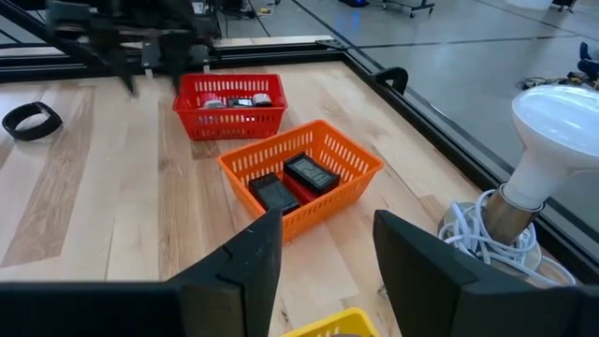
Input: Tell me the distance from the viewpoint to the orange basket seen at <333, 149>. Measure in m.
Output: 0.396
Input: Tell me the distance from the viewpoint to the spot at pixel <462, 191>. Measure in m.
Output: 0.407
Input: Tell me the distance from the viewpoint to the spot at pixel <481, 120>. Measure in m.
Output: 2.319
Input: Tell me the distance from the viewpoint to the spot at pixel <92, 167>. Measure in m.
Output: 0.385
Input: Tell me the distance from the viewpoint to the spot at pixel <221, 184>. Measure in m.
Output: 0.380
